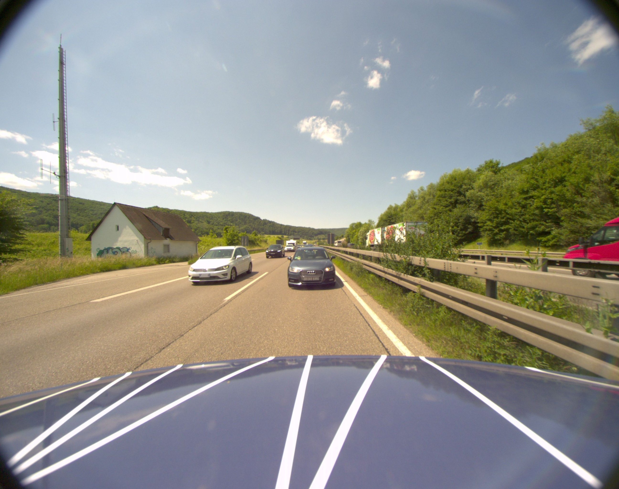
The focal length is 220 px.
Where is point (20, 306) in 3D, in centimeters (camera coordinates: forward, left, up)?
(693, 926, -190)

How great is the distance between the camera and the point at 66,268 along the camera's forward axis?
14.5 m

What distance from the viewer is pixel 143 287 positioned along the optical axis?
372 inches

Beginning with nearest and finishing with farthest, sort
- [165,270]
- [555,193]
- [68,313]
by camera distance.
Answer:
[68,313], [165,270], [555,193]

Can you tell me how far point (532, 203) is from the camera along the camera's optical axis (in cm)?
2347

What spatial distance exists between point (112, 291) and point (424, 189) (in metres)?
67.2

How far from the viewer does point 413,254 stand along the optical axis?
17.2ft

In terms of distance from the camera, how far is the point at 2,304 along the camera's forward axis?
7.46m

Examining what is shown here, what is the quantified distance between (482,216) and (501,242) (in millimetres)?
4664

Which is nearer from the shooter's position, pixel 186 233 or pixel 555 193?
pixel 555 193

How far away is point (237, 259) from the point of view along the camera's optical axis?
32.8ft

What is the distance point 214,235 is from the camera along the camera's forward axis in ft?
201

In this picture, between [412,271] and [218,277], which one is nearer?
[412,271]

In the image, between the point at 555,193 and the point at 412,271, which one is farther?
the point at 555,193

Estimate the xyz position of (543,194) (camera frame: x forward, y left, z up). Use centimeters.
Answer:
(2187, -2345, 527)

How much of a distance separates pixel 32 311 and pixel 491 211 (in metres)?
39.0

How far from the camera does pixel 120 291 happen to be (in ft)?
29.2

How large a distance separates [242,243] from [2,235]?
34341 millimetres

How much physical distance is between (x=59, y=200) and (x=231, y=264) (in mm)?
20731

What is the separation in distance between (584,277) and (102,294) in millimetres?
13751

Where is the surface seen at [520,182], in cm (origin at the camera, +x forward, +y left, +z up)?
(2729, -2634, 810)

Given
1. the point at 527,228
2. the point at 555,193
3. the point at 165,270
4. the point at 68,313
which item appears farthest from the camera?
the point at 527,228

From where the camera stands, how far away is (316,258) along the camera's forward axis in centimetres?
971
